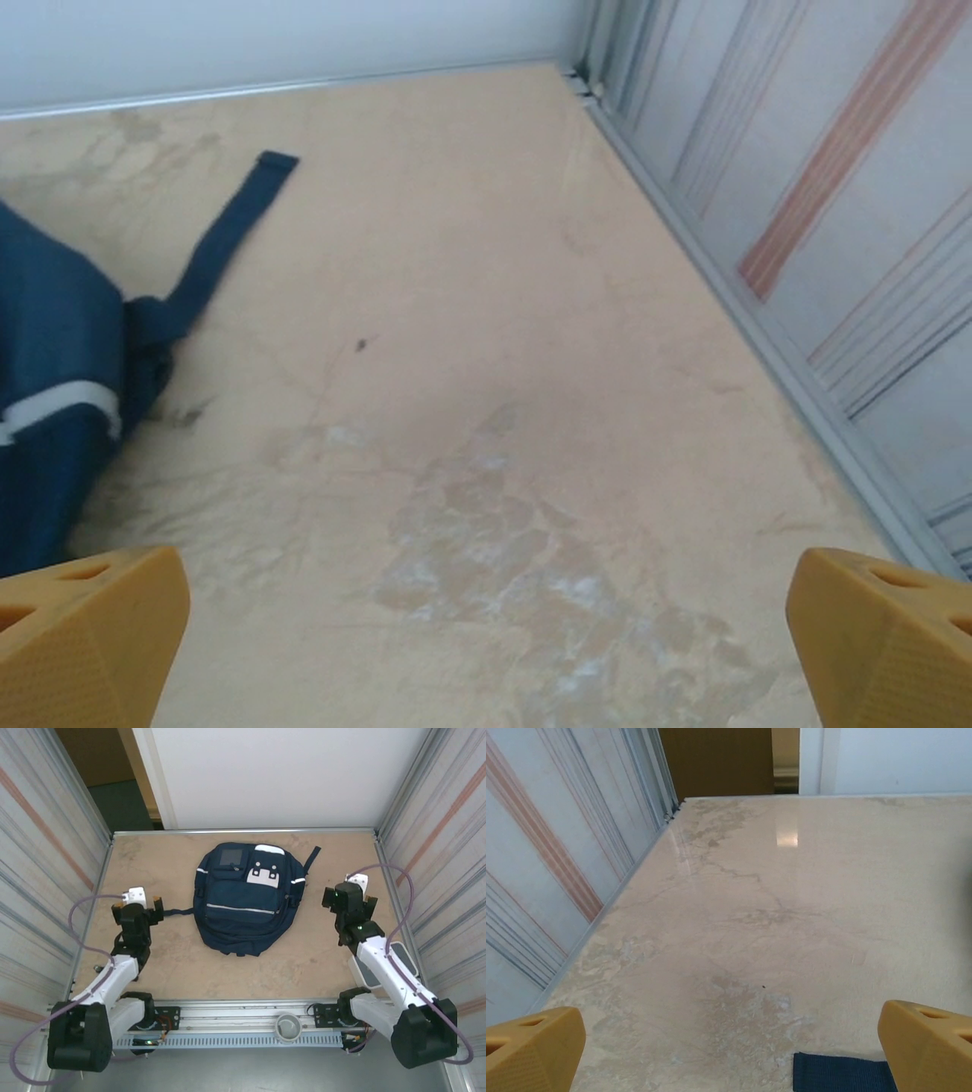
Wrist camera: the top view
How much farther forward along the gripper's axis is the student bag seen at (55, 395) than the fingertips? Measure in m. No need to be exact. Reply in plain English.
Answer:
Depth-wise, along the approach, the student bag seen at (55, 395) lies in front of the fingers by 0.13 m.
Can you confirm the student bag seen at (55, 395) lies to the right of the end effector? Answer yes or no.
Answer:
no
